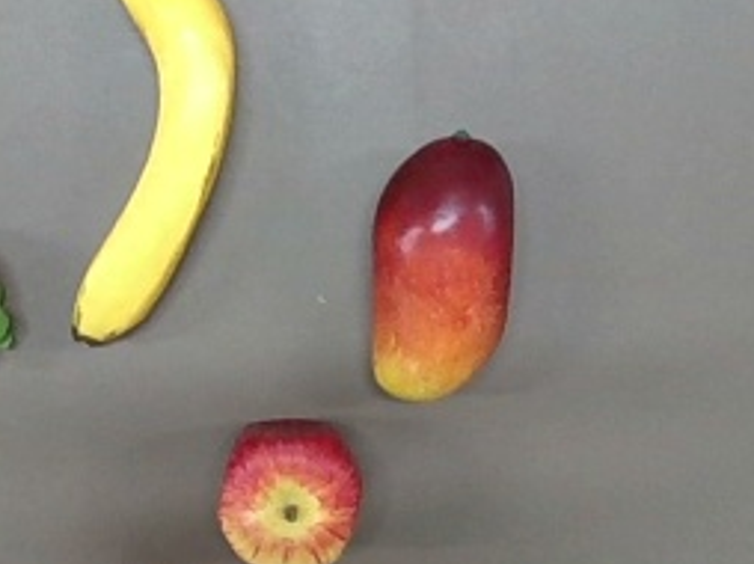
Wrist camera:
### Please say whether the red-and-yellow mango-like fruit at <443, 215> is too wide for gripper fingers that open to 0.1 m. Return a boolean.
False

### Which side of the image would the apple at <292, 479> move toward on its way to the red-and-yellow mango-like fruit at <443, 215>, the left or the right?
Right.

### In this photo, with respect to the red-and-yellow mango-like fruit at <443, 215>, does the banana at <179, 19> appear left or right?
Left.

